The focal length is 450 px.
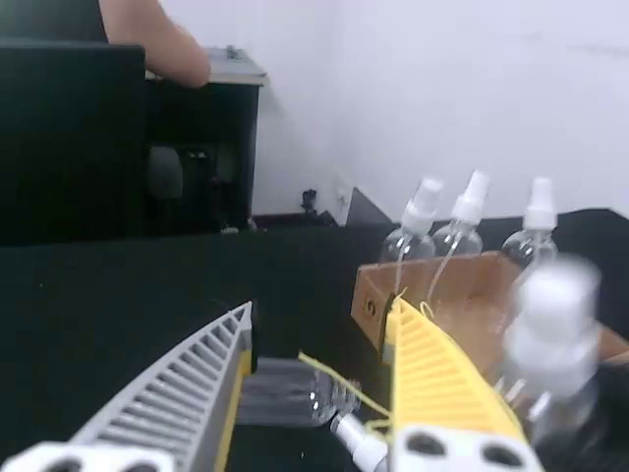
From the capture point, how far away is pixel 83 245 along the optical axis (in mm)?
475

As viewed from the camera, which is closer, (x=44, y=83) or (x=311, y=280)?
(x=311, y=280)

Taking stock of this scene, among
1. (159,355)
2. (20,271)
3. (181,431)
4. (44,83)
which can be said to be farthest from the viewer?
(44,83)

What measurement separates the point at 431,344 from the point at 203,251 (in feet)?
1.327

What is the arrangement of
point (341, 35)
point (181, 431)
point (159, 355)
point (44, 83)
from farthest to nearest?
point (341, 35)
point (44, 83)
point (159, 355)
point (181, 431)

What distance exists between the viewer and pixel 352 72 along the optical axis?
4.546 ft

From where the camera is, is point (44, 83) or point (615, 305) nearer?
point (615, 305)

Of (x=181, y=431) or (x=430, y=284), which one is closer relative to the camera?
(x=181, y=431)

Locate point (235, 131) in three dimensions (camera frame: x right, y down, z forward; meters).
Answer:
(-0.249, -0.371, 1.659)

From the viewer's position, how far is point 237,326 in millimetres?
117

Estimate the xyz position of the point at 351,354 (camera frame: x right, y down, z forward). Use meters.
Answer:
(0.040, 0.102, 0.368)

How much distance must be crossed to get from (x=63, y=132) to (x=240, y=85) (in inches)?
38.39

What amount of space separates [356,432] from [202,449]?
0.225m

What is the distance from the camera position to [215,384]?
9.5 cm

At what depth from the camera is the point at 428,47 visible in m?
1.041

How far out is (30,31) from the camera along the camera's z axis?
24.28 inches

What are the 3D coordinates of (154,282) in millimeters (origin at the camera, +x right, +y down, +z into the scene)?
(-142, 50, 430)

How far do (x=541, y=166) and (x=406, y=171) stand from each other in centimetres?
41.1

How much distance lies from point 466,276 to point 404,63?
0.888 m

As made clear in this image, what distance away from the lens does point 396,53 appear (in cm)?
116.1

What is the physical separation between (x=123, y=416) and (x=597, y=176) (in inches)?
31.60

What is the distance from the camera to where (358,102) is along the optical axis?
1.376m

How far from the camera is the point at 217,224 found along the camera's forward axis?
5.307 feet
